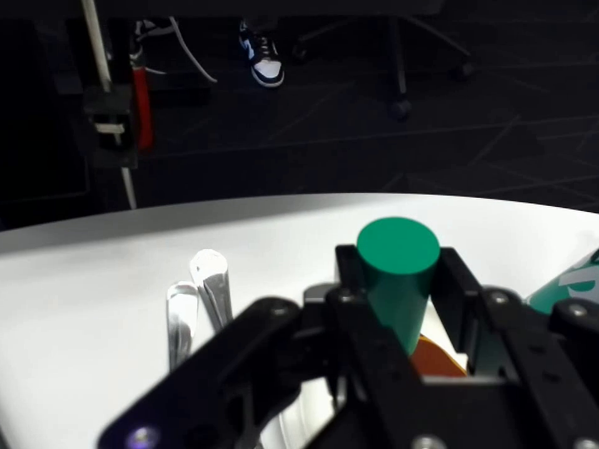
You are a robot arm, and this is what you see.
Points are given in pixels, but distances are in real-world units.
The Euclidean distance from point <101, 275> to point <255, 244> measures 9.8 centimetres.
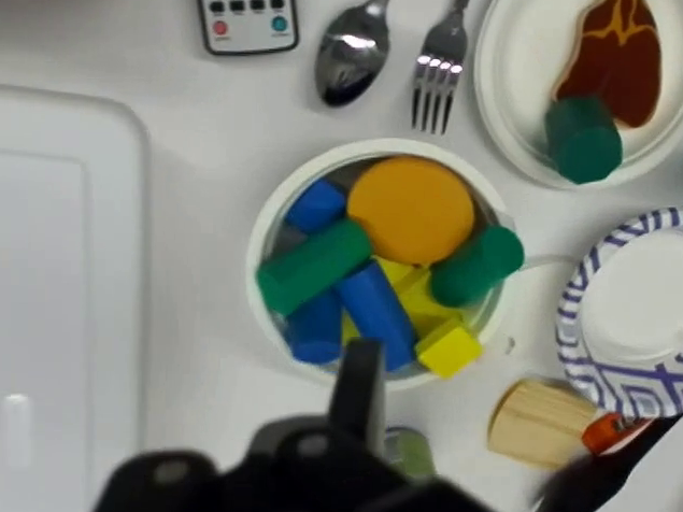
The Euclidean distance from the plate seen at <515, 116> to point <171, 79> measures 20.0 centimetres.
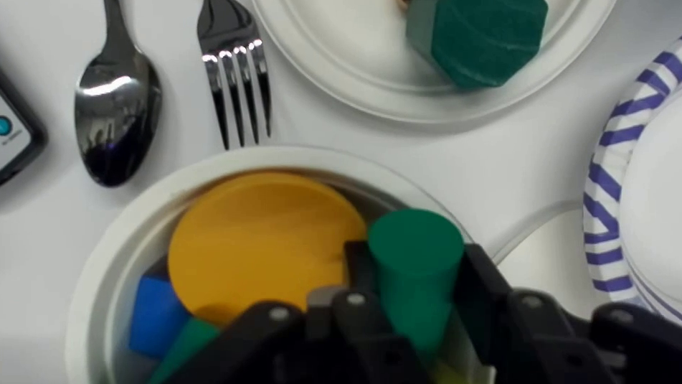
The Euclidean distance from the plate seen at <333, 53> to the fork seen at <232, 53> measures 4.1 centimetres.
